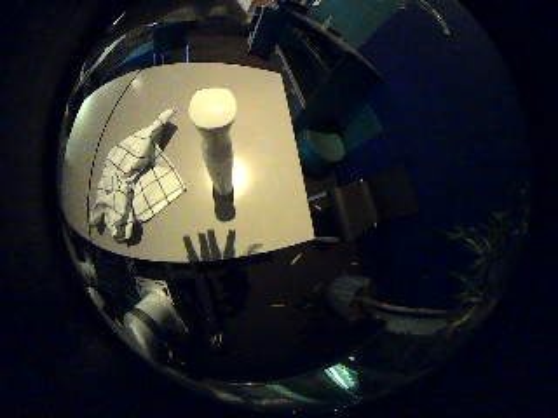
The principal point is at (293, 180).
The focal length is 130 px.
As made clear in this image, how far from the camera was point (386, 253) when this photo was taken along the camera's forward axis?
1.238 m

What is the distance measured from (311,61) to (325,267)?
252.2 centimetres

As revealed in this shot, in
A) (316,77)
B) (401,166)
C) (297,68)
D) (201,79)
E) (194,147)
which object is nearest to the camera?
(194,147)

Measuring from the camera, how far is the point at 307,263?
1.242m

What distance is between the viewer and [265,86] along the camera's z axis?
1.827 ft

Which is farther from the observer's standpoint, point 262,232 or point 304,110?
point 304,110

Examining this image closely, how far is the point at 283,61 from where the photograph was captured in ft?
4.583

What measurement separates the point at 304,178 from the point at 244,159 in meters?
1.189

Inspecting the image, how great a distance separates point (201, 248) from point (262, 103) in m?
0.557

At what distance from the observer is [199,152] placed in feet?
1.089

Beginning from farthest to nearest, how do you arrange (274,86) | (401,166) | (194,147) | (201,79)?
1. (401,166)
2. (274,86)
3. (201,79)
4. (194,147)

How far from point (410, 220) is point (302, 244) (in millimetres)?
1180

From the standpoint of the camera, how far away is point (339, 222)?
95.5cm

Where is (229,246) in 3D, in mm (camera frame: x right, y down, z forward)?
(-171, 183, 290)

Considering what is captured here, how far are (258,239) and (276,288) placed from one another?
45.25 inches

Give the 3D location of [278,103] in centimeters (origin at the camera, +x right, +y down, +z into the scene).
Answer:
(-7.8, -32.8, 54.6)

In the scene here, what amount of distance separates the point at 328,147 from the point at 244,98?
3.401 feet

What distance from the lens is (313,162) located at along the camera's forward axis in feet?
4.387

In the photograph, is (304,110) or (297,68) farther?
(297,68)

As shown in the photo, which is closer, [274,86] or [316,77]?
[274,86]

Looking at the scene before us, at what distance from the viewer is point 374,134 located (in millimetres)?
1191

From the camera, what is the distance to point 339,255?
4.742 feet

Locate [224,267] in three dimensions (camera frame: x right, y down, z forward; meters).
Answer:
(-0.533, 0.685, 0.771)
